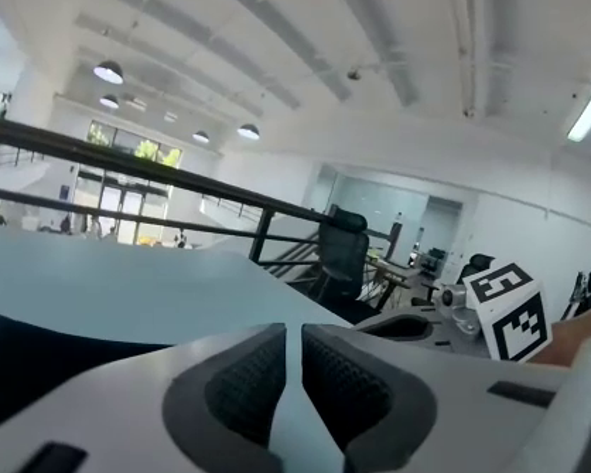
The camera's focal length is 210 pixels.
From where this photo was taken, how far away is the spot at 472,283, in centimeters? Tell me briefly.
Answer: Looking through the camera, the spot at 472,283 is about 18.6 cm away.
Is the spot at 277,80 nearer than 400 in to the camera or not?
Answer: yep
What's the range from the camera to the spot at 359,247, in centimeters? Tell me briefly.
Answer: The spot at 359,247 lies at roughly 179.7 cm from the camera.
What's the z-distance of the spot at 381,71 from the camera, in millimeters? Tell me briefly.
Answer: The range from the camera to the spot at 381,71 is 2794 mm.
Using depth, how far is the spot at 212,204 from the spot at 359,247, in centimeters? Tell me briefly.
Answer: Straight-line distance, the spot at 212,204 to the spot at 359,247: 664.5 cm.
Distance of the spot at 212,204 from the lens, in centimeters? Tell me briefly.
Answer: The spot at 212,204 has a depth from the camera of 729.7 cm.
